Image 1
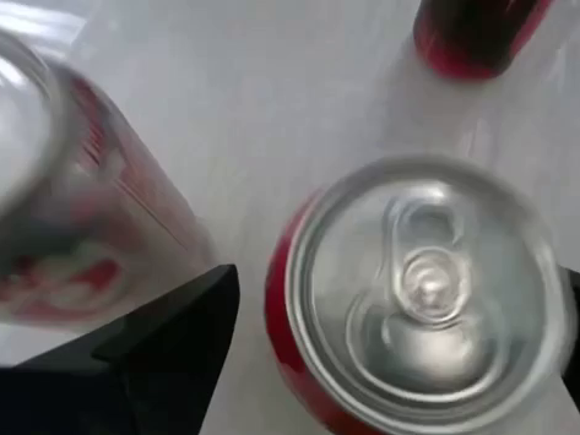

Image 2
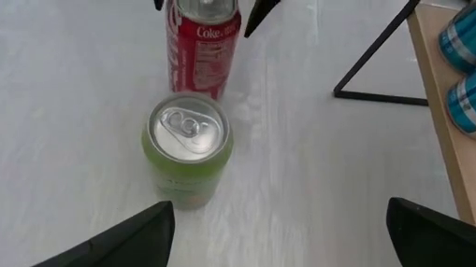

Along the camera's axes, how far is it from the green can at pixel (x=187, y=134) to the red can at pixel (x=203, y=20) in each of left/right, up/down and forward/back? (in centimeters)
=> 0.5 cm to the right, 9.9 cm up, 3.5 cm forward
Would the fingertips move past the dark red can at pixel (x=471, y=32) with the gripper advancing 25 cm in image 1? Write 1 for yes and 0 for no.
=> 1
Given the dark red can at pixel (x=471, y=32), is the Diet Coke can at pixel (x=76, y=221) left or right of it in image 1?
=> left
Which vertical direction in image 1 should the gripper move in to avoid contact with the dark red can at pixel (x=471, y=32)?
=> down
